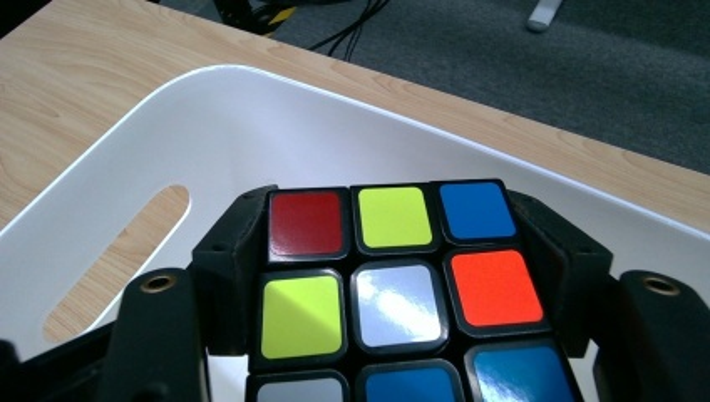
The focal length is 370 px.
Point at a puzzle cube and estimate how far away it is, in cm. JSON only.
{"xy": [394, 283], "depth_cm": 7.9}
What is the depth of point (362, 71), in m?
0.348
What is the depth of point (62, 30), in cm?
43.3
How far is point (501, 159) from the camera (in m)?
0.117
